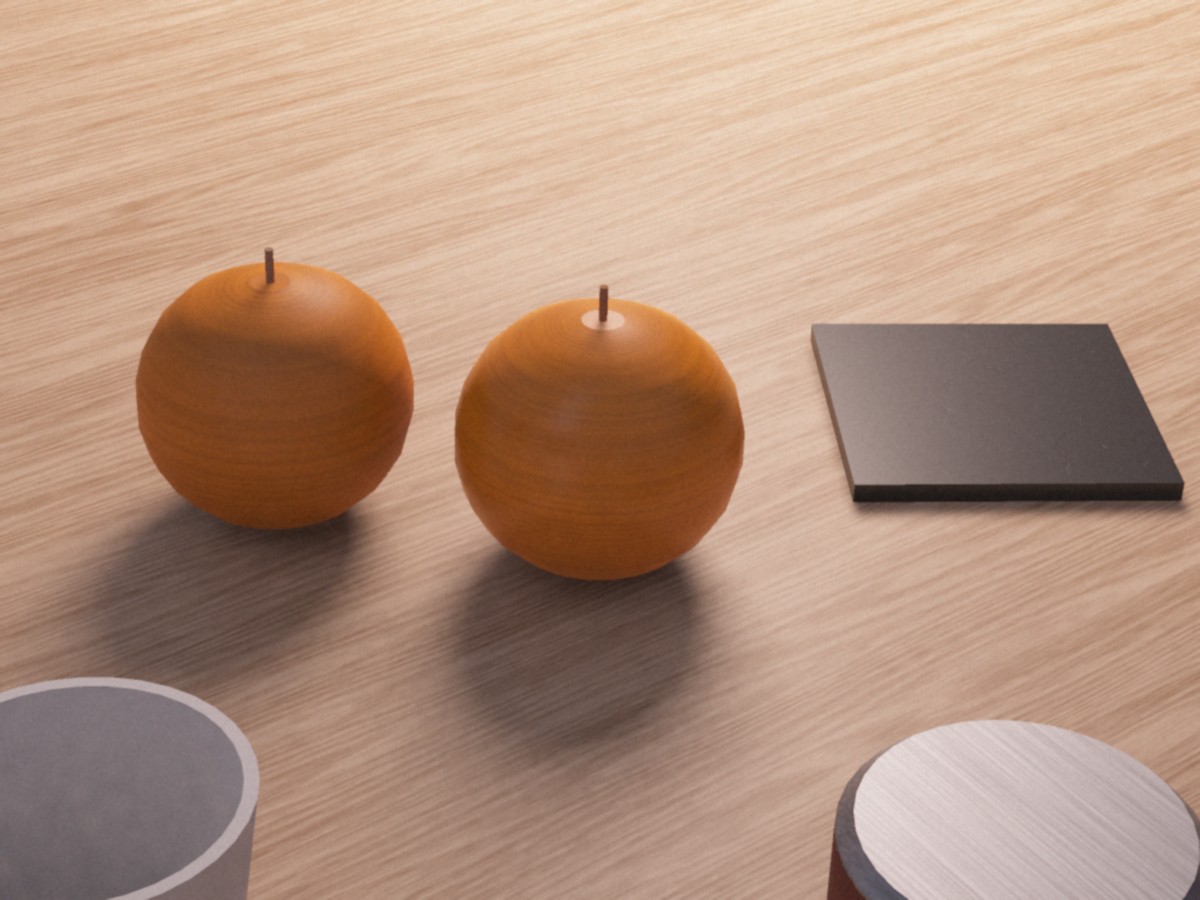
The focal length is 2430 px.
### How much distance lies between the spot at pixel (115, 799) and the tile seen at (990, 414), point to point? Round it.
34 cm

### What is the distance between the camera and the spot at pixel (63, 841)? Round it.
51 cm

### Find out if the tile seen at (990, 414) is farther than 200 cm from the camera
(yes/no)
No

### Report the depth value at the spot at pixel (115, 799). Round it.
51 cm

